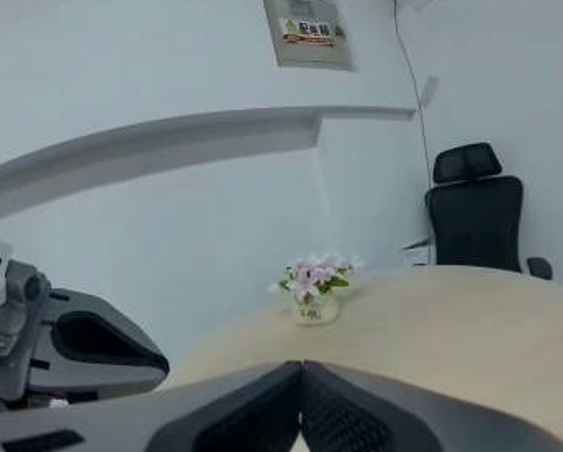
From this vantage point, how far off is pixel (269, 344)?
0.549 metres
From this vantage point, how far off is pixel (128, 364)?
0.150 metres
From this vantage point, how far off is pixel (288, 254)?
1.141 metres
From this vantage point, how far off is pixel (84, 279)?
0.833 metres
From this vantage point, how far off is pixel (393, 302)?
0.595 metres
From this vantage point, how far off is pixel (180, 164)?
0.987 metres
